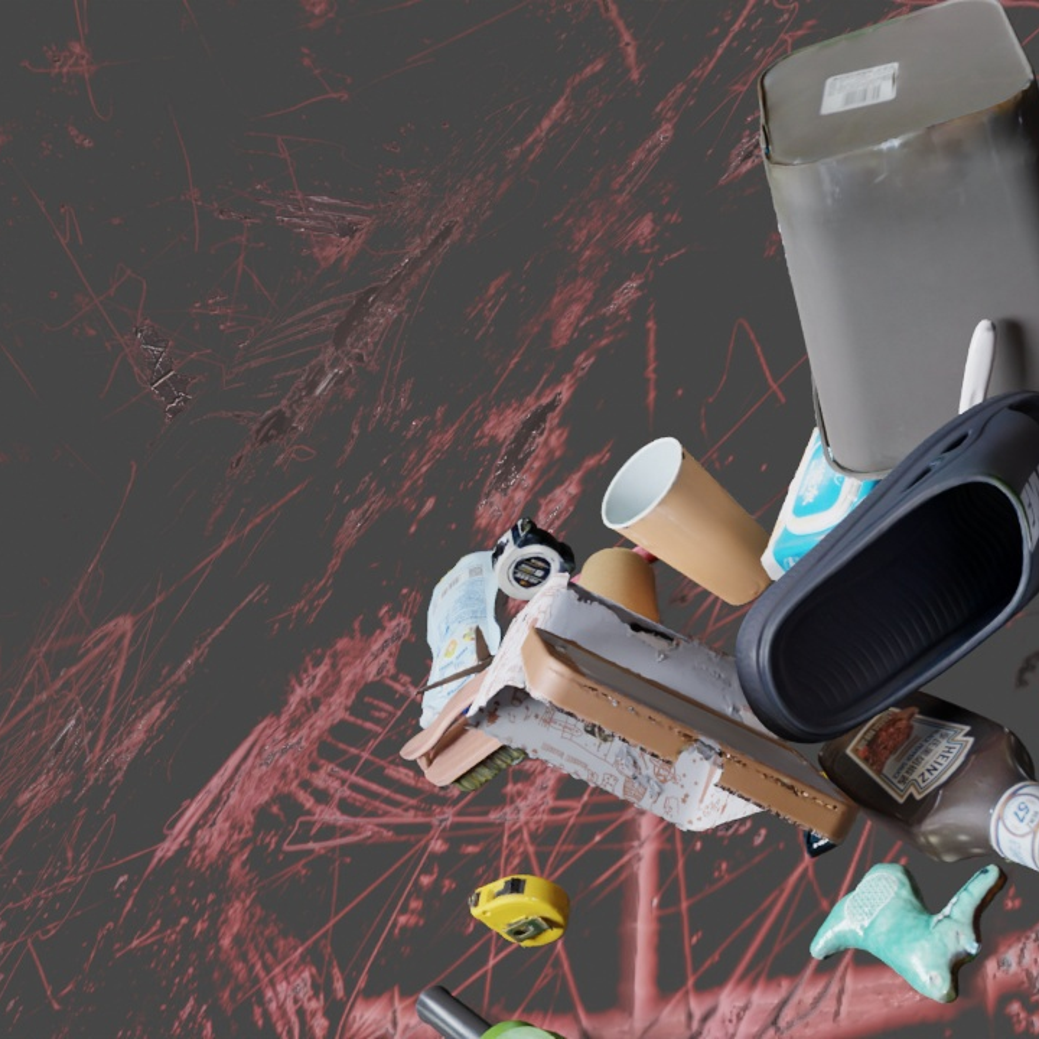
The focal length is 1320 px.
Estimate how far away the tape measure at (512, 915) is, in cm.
89.6
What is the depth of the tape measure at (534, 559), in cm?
120.8
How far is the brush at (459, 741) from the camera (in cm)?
108.3
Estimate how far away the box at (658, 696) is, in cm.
75.7
